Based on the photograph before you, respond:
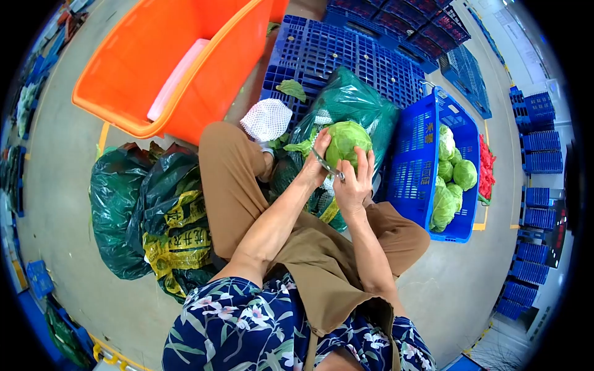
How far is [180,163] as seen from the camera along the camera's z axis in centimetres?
47.4

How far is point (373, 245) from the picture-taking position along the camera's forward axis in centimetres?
37.1

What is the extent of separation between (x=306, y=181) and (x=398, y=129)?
0.792 m

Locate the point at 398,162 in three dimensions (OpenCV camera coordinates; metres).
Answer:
(0.557, -0.126, 0.847)

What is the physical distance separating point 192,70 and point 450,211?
922 mm

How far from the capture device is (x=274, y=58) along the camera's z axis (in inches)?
32.48

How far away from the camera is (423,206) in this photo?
1.948ft

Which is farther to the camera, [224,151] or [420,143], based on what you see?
[420,143]

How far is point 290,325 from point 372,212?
1.934 feet

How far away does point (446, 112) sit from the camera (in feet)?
2.346

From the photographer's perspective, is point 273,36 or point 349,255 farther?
point 273,36

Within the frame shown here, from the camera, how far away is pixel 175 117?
441mm

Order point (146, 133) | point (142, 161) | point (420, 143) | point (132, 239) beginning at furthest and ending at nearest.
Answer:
1. point (420, 143)
2. point (142, 161)
3. point (132, 239)
4. point (146, 133)

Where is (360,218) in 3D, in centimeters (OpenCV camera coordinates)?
(15.5, 6.6, 38.9)

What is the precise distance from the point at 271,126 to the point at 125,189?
0.609 meters

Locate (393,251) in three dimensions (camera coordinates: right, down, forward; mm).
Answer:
(286, 174, 445)

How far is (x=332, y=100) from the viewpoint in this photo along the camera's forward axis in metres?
0.729

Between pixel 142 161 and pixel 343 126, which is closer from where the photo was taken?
pixel 343 126

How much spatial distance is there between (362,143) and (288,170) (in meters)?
0.373

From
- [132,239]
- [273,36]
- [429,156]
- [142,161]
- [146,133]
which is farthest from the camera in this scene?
[273,36]

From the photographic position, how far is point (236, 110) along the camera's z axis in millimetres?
942

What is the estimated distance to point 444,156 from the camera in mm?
689

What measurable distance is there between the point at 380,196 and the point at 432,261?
94.9cm
